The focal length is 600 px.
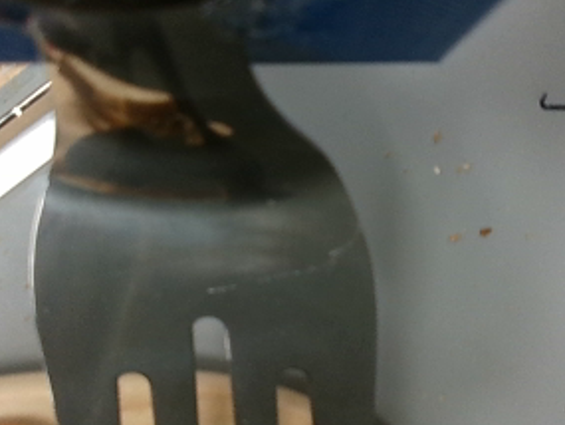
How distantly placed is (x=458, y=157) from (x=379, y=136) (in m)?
0.02

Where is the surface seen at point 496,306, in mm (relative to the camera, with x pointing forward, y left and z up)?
(156, -55, -24)

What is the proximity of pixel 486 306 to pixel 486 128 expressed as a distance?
0.150 ft

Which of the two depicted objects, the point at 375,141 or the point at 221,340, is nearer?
the point at 221,340

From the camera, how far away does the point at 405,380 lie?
15.9cm

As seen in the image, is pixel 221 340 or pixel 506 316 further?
pixel 506 316

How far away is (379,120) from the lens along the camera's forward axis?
5.75 inches

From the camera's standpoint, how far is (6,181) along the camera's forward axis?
14.5 centimetres

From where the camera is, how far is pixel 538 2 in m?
0.14

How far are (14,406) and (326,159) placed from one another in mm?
88

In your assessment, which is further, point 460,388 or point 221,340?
point 460,388

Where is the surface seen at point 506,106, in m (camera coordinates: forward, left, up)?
(0.147, -0.055, 0.026)

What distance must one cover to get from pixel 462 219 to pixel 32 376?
10.8 centimetres

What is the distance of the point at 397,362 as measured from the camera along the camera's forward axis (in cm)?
15.8

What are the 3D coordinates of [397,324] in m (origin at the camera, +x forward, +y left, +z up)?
(0.156, -0.030, -0.029)

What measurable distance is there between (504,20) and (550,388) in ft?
0.31

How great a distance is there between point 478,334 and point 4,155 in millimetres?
125

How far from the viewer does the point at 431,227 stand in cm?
15.1

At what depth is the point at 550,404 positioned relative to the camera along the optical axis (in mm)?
162

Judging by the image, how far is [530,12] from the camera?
5.66 inches

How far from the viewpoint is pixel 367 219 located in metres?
0.15
